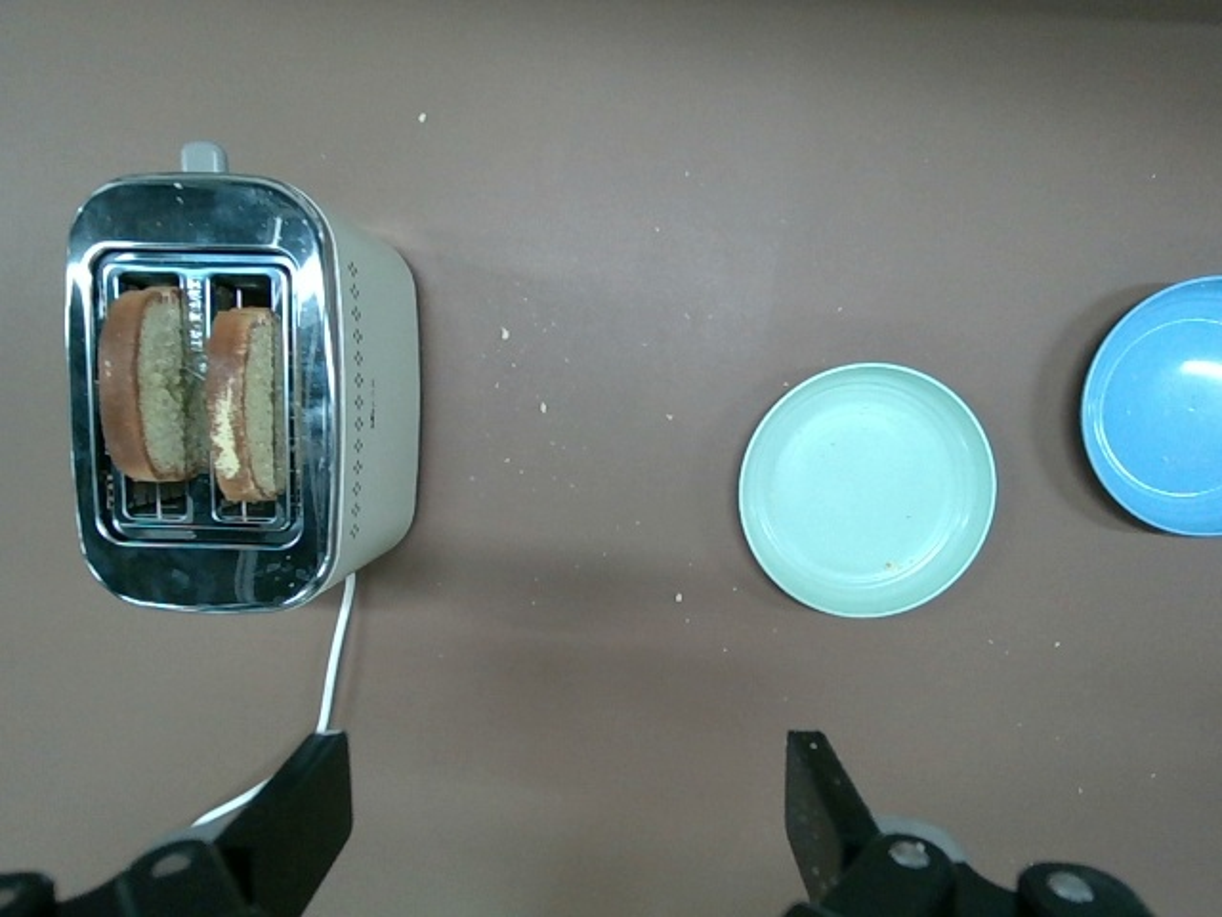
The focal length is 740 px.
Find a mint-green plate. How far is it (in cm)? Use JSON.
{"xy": [867, 491], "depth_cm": 58.1}
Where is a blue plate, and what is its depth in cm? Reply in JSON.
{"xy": [1154, 405], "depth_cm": 57.0}
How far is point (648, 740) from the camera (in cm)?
61.3
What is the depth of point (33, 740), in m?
0.62
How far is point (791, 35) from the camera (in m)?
0.56
